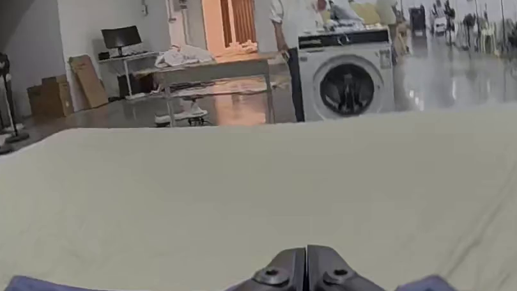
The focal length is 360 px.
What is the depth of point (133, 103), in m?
5.544
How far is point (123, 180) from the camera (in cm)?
83.5
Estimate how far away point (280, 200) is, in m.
0.695
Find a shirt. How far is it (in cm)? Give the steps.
Pixel: (293, 8)
Edges: (271, 12), (319, 12)
Size in pixels = 319 - 271 = 48 px
Physical size ≈ 38.5 cm
Distance = focal length × physical size / size in pixels = 360 × 38.5 / 48 = 288.8 cm
